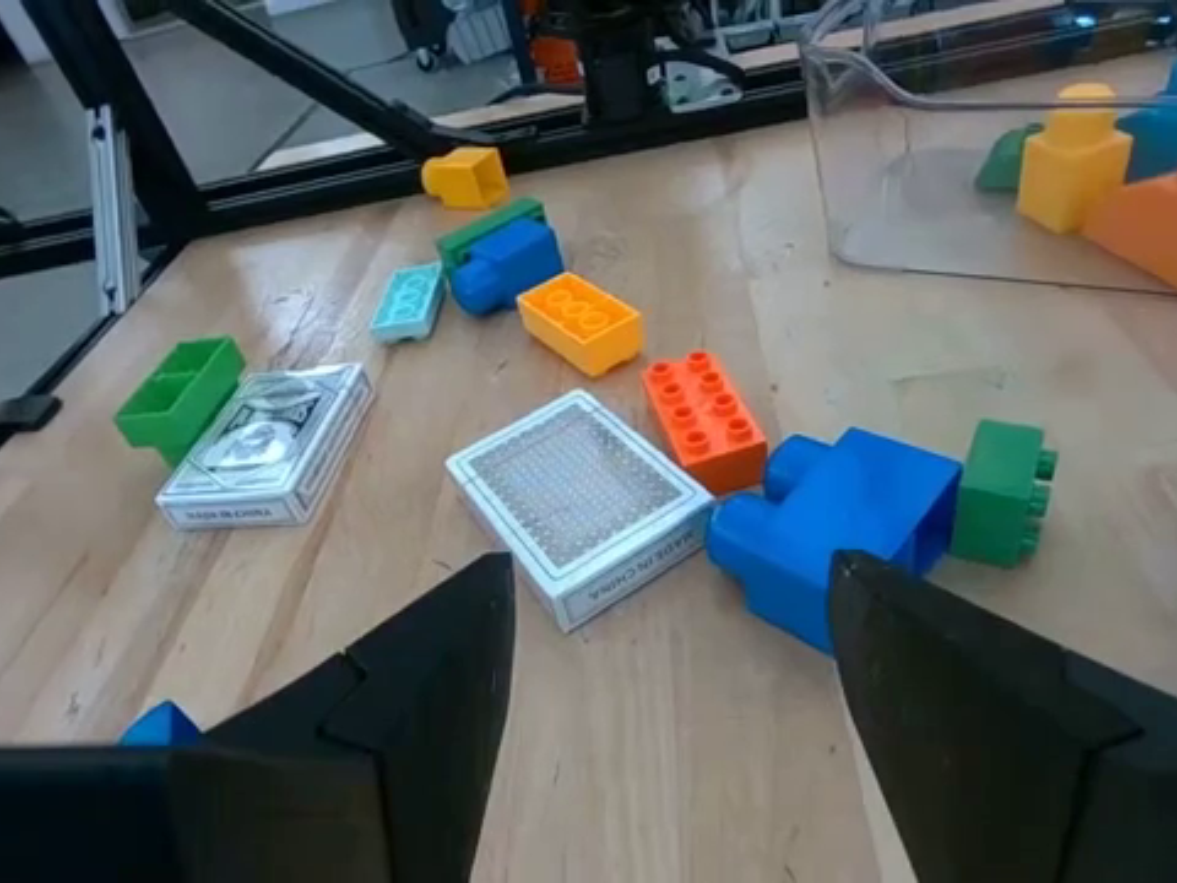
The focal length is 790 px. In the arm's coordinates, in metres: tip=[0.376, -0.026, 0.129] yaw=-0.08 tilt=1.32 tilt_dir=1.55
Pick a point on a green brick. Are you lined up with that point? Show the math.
Green brick: at (1004, 486)
Going straight down, the gripper lands: below the image
Offset right in the image ≈ 0.094 m
Offset up in the image ≈ 0.103 m
Image right, in the arm's axes = (cos(yaw), sin(yaw)) = (cos(-0.08), sin(-0.08)) = (0.997, -0.080)
Image up, in the arm's axes = (-sin(yaw), cos(yaw)) = (0.080, 0.997)
Move = offset right × image right + offset up × image up = 0.094 × (0.997, -0.080) + 0.103 × (0.080, 0.997) = (0.102, 0.095) m
Target = tip + move = (0.376, -0.026) + (0.102, 0.095) = (0.478, 0.069) m
Distance to move = √(0.102² + 0.095²) = 0.139 m
Lined up (within 0.02 m)? 0.139 ≥ 0.02, so no
